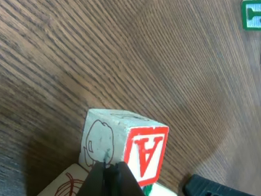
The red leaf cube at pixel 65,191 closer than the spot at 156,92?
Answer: yes
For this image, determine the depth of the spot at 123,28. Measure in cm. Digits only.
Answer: 12.2
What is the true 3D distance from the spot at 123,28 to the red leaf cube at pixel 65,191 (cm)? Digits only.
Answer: 8.5
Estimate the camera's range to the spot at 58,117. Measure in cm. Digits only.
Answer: 10.7
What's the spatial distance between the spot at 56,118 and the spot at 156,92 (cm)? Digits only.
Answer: 7.1
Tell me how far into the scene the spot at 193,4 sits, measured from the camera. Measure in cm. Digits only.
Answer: 16.2
